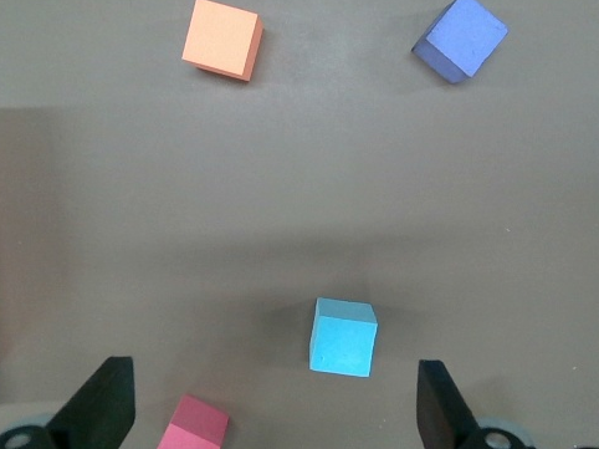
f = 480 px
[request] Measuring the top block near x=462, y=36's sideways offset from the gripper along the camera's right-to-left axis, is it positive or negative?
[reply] Negative.
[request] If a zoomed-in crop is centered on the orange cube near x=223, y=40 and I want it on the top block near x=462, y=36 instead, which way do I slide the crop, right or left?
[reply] Right.
